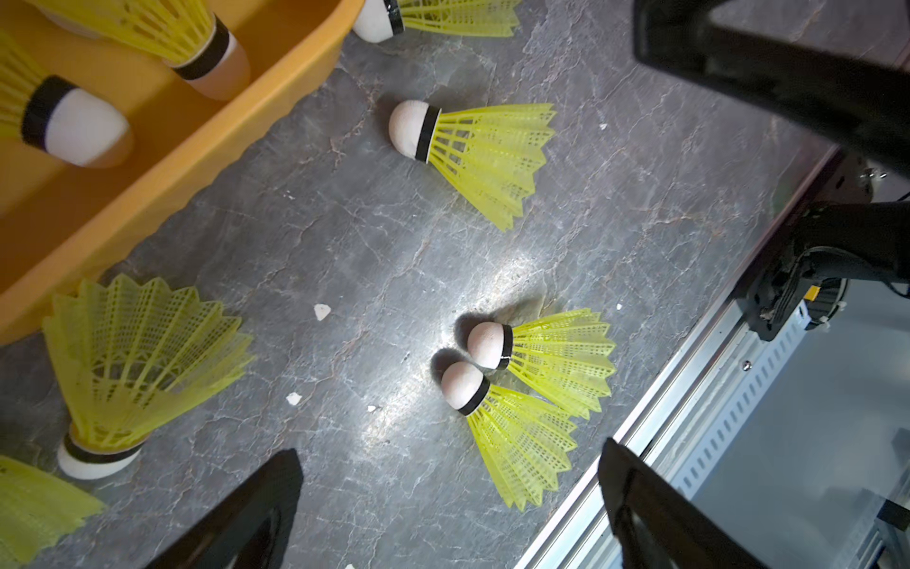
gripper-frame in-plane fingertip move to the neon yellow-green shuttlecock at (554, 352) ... right by 6.0 cm, down by 3.0 cm
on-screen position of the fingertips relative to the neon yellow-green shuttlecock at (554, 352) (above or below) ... below
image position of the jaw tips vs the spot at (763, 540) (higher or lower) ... higher
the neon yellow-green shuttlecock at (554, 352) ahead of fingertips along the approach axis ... 8.7 cm
